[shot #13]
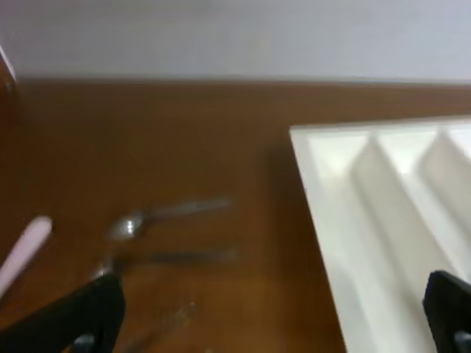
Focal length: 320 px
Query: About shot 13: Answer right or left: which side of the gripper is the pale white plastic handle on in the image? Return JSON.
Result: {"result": "left"}
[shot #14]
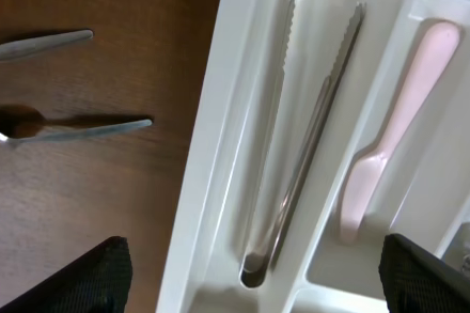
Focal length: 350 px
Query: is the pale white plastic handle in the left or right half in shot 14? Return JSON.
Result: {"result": "right"}
